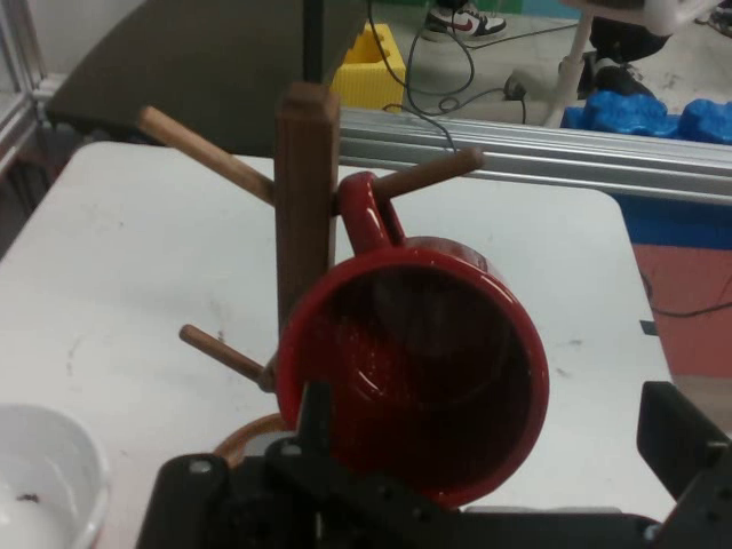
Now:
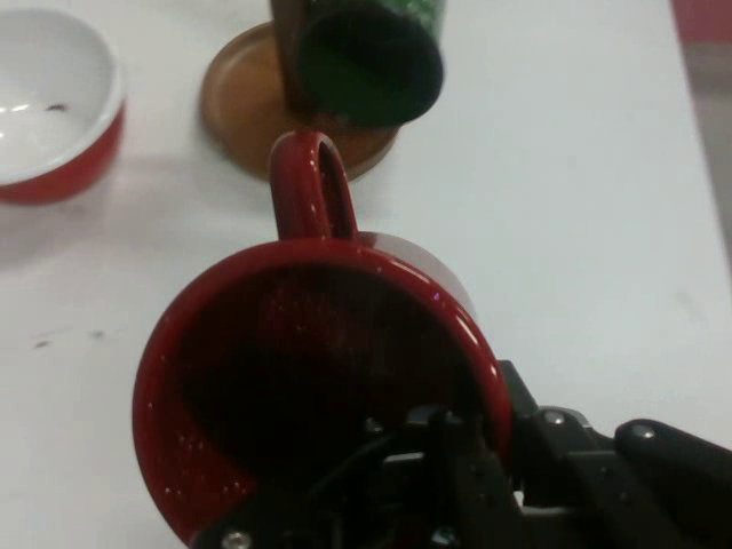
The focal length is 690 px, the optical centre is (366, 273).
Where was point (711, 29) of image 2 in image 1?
[700, 367]
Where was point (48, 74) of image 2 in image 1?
[27, 467]
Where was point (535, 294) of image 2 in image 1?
out of view
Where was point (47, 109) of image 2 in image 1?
[19, 498]
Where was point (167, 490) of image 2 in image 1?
moved
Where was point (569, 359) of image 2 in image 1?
out of view
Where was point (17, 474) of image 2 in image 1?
out of view
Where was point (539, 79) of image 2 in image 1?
[558, 497]
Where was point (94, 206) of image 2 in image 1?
out of view
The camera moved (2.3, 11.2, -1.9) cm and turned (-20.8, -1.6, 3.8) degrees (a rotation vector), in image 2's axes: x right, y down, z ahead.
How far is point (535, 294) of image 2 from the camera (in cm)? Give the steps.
In image 1: out of view, so can't triangulate
Depth ≈ 44.1 cm
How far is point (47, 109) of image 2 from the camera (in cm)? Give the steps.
In image 1: (19, 498)
Lens distortion: small
Without the rotation = (19, 498) rotated by (20.8, 1.6, -3.8) degrees = (67, 259)
Shift in y = 259 − 109 = 150 px
Pixels from centre = 259 − 273 = -14 px
Depth = (focal length × move down − pixels from centre × move ahead) ÷ shift = (690 × 11.2 − (-14) × (-1.9)) ÷ 150 = (7728 − 26.6) ÷ 150 = 7701.4 ÷ 150 = 51.3 cm
